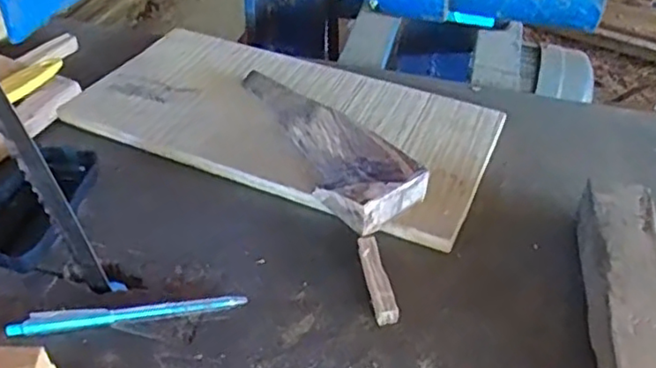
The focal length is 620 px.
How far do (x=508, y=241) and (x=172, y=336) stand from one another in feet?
0.778

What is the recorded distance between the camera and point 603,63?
1.980m

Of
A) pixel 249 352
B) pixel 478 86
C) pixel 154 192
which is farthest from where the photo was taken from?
pixel 478 86

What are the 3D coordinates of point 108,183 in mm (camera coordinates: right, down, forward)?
(-169, 0, 481)

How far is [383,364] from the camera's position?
36.8 centimetres

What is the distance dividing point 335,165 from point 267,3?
42.6 cm

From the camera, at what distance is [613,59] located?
6.498 ft

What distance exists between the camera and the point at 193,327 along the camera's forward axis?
0.385 m

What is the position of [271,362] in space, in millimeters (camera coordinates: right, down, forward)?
(-33, 105, 366)

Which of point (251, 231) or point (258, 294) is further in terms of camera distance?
point (251, 231)

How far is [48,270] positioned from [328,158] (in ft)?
0.688

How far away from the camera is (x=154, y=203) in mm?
466

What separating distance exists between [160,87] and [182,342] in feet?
0.858

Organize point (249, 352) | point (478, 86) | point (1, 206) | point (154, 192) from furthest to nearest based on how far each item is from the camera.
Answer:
point (478, 86)
point (154, 192)
point (1, 206)
point (249, 352)

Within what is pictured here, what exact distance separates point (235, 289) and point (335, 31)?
19.79 inches

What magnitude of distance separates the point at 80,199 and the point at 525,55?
31.13 inches

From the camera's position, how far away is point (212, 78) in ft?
1.863

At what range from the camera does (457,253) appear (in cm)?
43.4

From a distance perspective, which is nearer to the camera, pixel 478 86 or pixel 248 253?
pixel 248 253

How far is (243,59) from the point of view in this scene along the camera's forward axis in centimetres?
58.9

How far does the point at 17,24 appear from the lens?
9.57 inches

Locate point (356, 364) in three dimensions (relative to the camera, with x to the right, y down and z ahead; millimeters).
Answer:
(17, 106, 366)
